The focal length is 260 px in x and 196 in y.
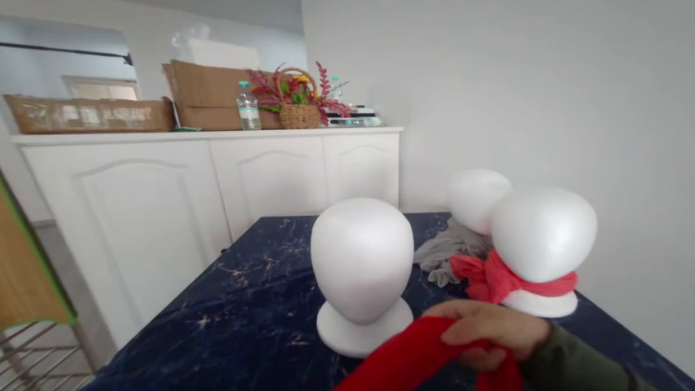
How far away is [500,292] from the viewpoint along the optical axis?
453mm

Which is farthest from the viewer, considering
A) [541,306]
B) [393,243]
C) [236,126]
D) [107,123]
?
[236,126]

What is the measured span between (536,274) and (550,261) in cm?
3.7

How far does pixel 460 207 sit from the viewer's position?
644 millimetres

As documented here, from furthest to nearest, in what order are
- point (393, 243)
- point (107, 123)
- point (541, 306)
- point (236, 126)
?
point (236, 126) → point (107, 123) → point (541, 306) → point (393, 243)

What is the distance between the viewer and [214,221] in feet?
3.30

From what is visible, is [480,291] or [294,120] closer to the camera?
[480,291]

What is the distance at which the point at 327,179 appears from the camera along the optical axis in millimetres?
1158

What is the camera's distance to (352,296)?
0.35m

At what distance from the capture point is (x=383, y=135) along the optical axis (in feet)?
3.85

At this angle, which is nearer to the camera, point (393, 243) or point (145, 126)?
point (393, 243)

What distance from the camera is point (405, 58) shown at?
184.8cm

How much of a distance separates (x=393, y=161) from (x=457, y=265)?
84.3 cm

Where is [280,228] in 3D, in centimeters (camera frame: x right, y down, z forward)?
(-22.7, 14.5, 94.6)

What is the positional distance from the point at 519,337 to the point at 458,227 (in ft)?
1.49

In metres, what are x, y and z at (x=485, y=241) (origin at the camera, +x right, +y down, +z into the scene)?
(0.324, 0.142, 0.603)

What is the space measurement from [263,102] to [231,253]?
72.2 centimetres

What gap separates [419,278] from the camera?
0.60 meters

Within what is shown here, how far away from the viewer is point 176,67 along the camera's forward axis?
826 millimetres

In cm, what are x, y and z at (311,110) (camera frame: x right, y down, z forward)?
(-12.6, -40.9, 92.9)

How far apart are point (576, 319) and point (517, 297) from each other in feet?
0.34

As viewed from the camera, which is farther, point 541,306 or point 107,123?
point 107,123

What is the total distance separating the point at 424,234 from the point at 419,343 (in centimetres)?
60.6
